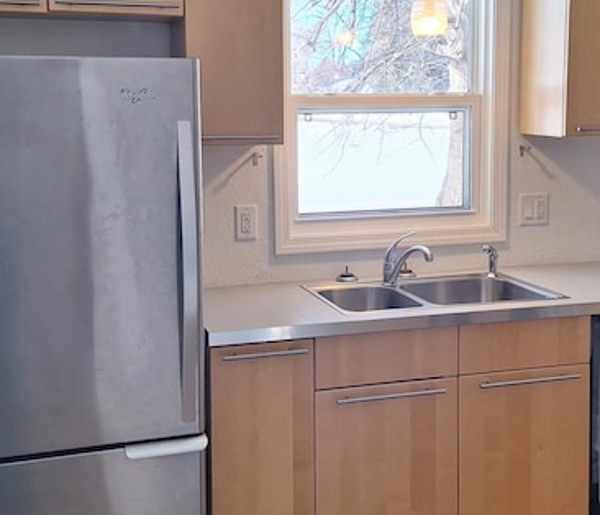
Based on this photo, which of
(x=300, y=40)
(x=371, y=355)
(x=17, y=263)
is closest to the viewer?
(x=17, y=263)

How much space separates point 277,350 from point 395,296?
658 mm

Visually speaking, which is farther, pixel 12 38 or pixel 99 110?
pixel 12 38

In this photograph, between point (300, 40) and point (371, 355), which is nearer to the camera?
point (371, 355)

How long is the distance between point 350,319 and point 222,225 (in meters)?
0.69

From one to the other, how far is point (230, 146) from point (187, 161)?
72 centimetres

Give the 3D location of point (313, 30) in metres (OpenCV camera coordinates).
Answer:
(0.05, -0.75, 3.40)

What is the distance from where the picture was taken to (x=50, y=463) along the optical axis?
8.03ft

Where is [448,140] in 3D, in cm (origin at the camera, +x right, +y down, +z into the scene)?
(53, -42, 361)

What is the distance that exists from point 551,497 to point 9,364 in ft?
5.44

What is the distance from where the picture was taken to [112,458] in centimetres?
250

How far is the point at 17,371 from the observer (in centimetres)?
240

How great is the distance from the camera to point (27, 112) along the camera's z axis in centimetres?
234

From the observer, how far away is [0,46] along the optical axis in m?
3.05

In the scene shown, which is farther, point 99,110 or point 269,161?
point 269,161

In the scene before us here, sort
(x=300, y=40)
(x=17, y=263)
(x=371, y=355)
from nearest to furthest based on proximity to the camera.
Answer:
(x=17, y=263) → (x=371, y=355) → (x=300, y=40)

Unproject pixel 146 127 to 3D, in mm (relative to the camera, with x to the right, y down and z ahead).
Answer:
(-362, -308, 2435)

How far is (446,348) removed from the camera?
2.91 meters

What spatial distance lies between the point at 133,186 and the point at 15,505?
81 centimetres

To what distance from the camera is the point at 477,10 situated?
11.6 ft

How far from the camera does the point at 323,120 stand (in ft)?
11.3

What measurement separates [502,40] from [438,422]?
139 cm

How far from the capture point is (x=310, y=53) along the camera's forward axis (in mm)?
3405
